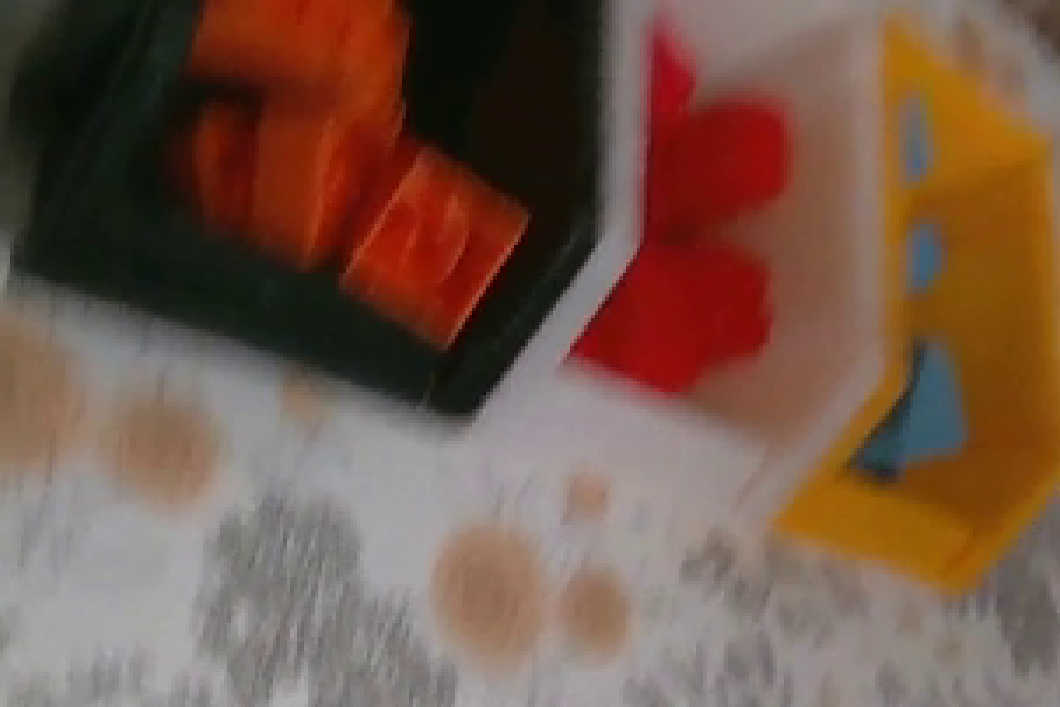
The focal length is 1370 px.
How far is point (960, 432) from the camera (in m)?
0.493
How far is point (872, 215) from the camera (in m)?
0.436
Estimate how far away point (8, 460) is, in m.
0.302
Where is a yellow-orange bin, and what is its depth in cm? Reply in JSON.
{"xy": [963, 162], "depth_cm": 53.3}
